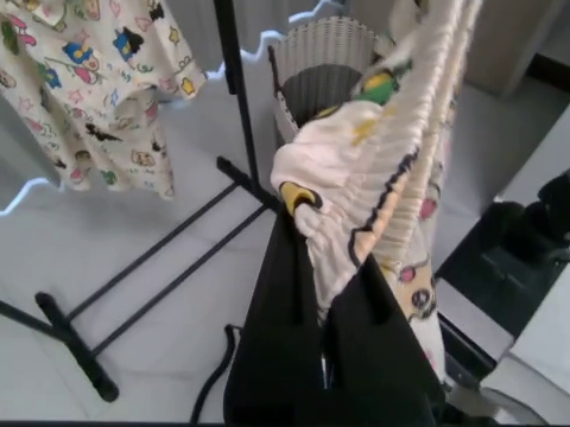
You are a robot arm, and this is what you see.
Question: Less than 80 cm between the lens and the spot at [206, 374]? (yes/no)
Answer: No.

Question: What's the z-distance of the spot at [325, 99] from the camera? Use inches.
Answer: Approximately 51.5 in.

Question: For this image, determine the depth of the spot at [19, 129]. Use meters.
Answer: Approximately 1.180 m.

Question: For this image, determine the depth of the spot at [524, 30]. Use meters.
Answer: Approximately 1.377 m.

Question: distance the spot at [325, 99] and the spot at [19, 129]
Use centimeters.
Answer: Approximately 98.8 cm.

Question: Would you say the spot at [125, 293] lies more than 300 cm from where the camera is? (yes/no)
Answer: No.

